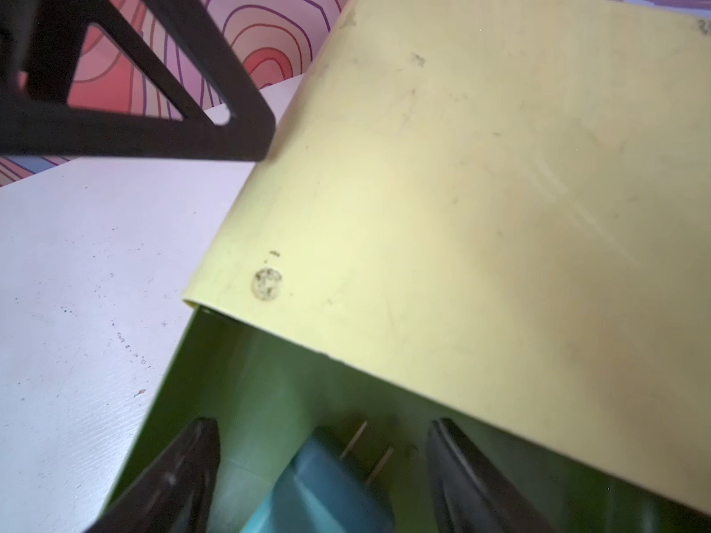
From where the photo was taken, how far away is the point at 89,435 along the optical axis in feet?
0.812

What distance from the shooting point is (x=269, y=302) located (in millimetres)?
88

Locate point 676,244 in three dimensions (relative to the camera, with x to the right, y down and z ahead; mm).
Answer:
(105, -7, 109)

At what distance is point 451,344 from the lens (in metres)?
0.088

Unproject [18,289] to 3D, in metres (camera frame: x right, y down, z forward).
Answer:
(-0.368, 0.024, 0.293)

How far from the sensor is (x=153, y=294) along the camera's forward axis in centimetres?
30.6

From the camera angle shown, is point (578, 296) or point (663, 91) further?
point (663, 91)

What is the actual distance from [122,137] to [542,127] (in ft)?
0.469

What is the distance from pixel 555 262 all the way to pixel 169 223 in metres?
0.380

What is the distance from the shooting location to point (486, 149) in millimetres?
118

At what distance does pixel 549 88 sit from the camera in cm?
13.2

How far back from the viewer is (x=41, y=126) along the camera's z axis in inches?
2.24

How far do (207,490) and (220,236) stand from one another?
7.5cm

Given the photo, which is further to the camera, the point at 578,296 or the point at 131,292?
the point at 131,292

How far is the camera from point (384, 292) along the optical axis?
9.2 centimetres

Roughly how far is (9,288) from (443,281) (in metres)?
0.451

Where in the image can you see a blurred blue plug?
(321, 489)

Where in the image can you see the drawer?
(266, 392)

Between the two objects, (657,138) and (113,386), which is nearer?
(657,138)
